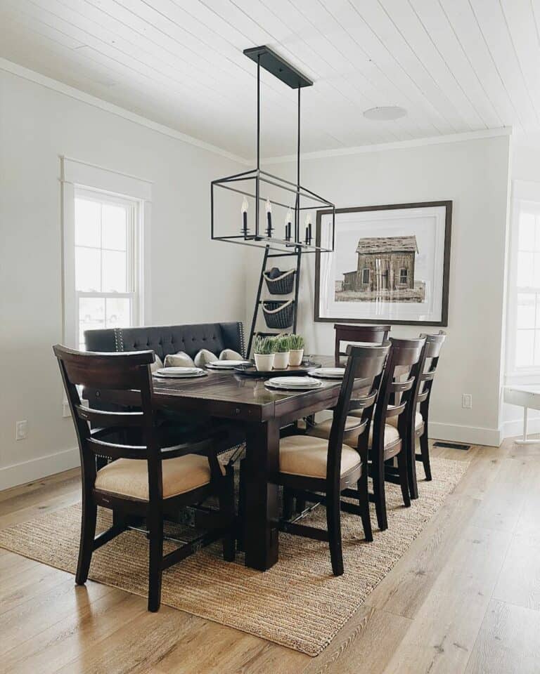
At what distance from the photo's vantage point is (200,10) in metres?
2.79

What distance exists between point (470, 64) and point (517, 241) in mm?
2199

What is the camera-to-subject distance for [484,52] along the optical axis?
321 centimetres

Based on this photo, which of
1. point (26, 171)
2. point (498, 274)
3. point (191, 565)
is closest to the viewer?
point (191, 565)

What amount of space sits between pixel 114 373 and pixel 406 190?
377cm

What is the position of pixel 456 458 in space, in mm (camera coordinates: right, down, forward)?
(1416, 920, 4387)

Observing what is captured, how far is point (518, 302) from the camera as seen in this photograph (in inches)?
206

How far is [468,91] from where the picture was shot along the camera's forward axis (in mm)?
3838

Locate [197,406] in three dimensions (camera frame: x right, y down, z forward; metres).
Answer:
(-0.30, 0.29, 2.39)

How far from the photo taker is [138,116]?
173 inches

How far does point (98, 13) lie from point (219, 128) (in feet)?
6.39

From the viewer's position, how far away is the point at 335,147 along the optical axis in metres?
5.30

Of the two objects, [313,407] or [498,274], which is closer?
[313,407]

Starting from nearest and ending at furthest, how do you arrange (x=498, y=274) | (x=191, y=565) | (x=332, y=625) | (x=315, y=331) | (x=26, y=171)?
(x=332, y=625)
(x=191, y=565)
(x=26, y=171)
(x=498, y=274)
(x=315, y=331)

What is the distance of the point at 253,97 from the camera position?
157 inches

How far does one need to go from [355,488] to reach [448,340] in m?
1.90

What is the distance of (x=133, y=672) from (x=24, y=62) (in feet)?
10.8

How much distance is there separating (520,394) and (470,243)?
1.32 metres

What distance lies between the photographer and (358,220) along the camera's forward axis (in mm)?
5266

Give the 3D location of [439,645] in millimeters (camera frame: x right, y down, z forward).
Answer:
(577, 1050, 1965)

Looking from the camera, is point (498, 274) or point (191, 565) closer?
point (191, 565)

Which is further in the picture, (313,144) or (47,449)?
(313,144)

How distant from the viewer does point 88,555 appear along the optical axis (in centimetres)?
232
